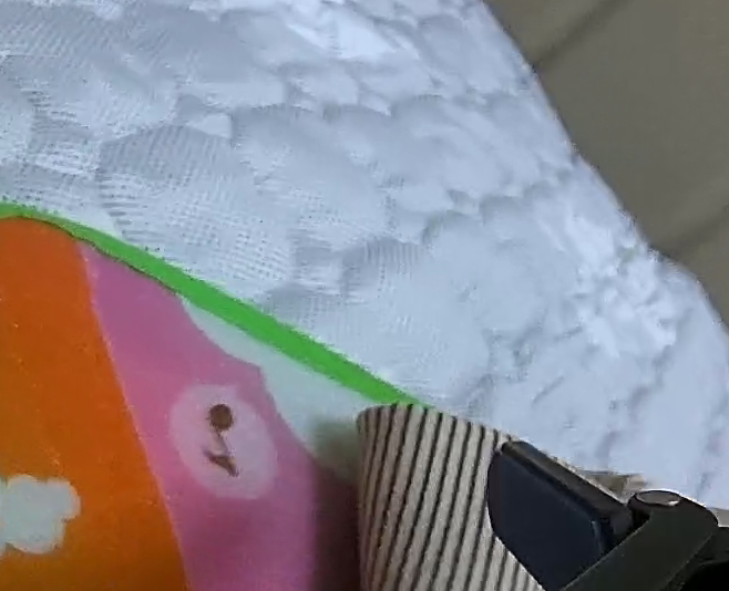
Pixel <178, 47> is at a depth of 30.3 cm.
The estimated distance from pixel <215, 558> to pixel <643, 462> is 28.1 cm.
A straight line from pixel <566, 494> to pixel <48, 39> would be 21.7 cm long.
